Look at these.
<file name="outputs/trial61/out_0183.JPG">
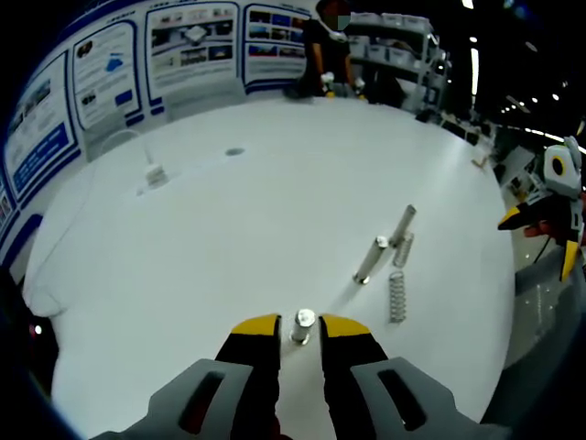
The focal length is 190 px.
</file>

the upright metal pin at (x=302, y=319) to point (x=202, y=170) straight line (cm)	32
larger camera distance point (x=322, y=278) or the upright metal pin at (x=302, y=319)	point (x=322, y=278)
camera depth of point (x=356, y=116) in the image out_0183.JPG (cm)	71
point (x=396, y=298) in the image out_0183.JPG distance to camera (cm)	17
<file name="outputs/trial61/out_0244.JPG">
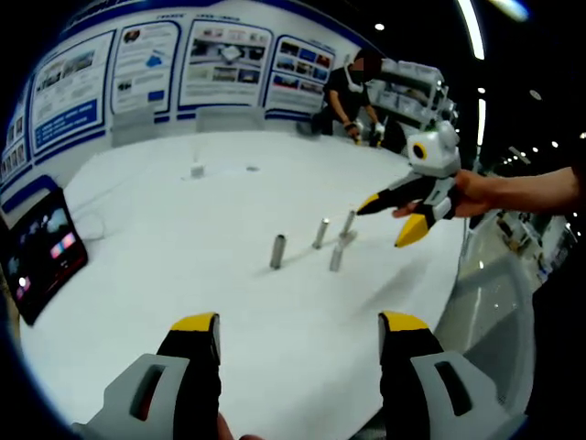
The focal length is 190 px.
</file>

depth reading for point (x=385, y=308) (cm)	25
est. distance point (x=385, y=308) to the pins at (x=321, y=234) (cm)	16
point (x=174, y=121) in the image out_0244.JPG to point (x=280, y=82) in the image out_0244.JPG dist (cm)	129
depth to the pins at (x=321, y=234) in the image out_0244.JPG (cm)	31
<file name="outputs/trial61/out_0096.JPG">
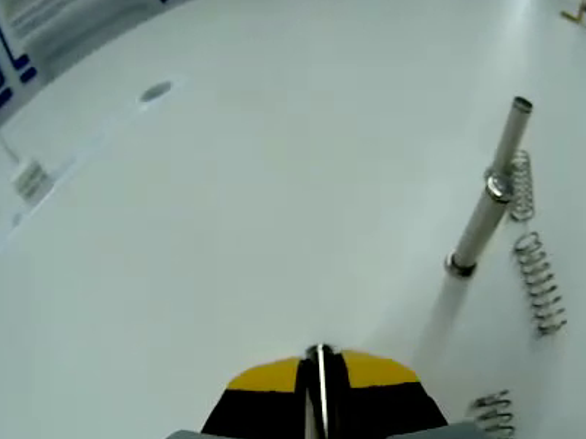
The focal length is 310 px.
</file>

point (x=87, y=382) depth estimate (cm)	12
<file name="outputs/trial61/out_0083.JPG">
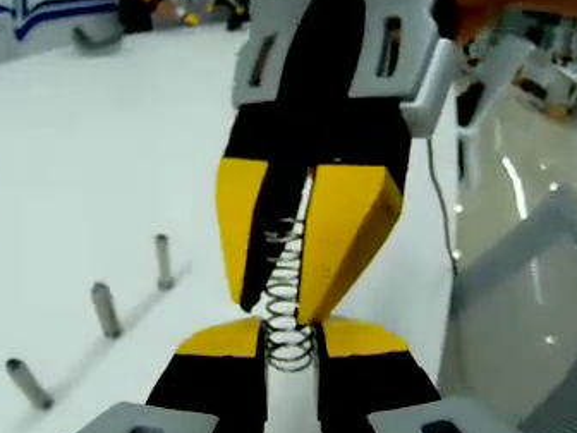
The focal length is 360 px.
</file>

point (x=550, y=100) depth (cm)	407
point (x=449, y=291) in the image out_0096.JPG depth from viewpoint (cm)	13
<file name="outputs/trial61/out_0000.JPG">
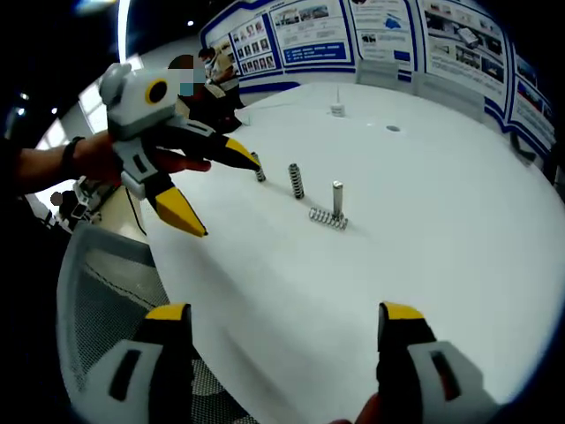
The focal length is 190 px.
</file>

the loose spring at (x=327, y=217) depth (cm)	25
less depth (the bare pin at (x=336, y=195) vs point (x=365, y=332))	point (x=365, y=332)
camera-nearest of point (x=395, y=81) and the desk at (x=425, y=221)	desk at (x=425, y=221)
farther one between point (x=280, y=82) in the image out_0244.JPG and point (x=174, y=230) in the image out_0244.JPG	point (x=280, y=82) in the image out_0244.JPG
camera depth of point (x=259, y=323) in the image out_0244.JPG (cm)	21
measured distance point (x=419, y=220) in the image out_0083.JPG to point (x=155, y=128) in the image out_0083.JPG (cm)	44
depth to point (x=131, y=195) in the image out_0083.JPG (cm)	41
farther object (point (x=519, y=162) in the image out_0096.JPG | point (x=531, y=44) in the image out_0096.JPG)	point (x=531, y=44) in the image out_0096.JPG
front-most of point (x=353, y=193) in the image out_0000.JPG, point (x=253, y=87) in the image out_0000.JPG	point (x=353, y=193) in the image out_0000.JPG
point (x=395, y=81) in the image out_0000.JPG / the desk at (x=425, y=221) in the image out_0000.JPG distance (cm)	183
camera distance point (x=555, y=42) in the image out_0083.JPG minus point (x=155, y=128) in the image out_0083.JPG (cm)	378
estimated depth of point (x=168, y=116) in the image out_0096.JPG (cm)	26
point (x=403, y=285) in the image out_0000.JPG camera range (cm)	16
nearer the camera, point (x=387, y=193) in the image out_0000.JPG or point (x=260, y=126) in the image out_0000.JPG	point (x=387, y=193) in the image out_0000.JPG
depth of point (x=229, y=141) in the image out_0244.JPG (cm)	78
